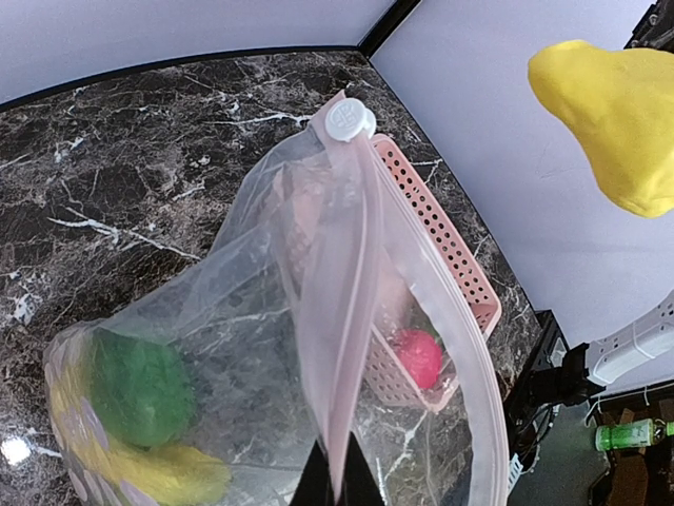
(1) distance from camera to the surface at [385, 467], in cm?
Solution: 37.2 centimeters or so.
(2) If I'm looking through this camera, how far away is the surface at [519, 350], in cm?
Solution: 58.6 centimeters.
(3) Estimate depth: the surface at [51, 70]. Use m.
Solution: Roughly 0.321 meters.
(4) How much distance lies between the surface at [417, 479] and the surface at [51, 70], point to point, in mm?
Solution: 696 millimeters or so.
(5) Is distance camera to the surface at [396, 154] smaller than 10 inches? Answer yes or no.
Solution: no
